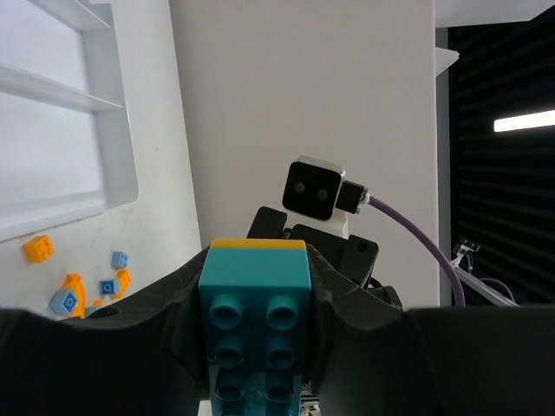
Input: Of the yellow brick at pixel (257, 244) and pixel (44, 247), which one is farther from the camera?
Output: Pixel (44, 247)
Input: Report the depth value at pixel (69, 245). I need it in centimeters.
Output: Approx. 30.2 cm
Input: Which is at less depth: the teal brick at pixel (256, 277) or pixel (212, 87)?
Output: The teal brick at pixel (256, 277)
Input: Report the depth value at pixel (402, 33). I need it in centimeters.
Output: Approx. 70.0 cm
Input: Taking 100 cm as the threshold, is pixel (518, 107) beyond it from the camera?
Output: Yep
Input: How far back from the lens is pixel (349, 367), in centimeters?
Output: Approx. 6.9 cm
